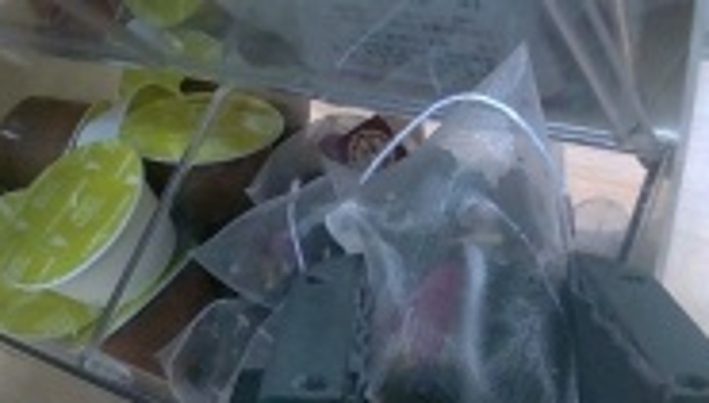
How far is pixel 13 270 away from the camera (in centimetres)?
24.8

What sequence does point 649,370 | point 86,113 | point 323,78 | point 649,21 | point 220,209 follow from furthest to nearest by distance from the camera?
point 86,113
point 220,209
point 323,78
point 649,21
point 649,370

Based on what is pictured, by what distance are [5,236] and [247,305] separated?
79 mm

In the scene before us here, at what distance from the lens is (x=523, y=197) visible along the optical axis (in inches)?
3.47

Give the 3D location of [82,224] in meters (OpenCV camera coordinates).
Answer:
(-0.079, 0.007, 0.247)

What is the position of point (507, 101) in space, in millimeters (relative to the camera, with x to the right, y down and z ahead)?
(17, -11, 92)

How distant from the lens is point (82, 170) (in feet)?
0.860

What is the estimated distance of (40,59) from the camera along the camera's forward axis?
327 millimetres

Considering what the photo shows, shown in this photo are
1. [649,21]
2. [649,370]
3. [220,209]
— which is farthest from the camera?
[220,209]

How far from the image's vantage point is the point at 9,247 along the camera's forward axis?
10.13 inches

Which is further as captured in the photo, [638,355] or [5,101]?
[5,101]

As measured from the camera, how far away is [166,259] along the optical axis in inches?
10.10

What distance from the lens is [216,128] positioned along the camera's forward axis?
0.896 ft

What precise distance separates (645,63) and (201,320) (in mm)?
152

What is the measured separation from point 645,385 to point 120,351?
19.8cm

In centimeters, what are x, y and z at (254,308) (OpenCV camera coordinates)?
(-3.0, 3.3, 25.4)

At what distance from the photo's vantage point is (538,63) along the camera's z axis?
0.161m

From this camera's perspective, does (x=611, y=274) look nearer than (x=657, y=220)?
Yes

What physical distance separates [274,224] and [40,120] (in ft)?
0.370

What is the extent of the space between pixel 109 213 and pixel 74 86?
0.341 feet

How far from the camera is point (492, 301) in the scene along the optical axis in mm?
85

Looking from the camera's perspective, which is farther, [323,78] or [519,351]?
[323,78]
